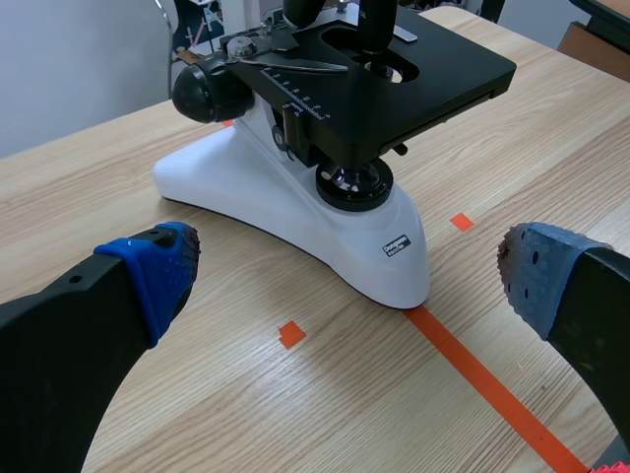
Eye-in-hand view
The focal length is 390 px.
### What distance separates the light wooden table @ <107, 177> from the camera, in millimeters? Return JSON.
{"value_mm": 437}

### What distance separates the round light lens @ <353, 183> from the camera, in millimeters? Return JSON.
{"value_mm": 309}

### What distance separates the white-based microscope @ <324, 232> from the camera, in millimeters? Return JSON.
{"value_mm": 322}

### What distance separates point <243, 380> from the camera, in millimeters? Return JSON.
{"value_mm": 300}

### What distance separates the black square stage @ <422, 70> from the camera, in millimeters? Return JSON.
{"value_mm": 233}

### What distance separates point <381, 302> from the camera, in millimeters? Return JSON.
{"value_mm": 323}

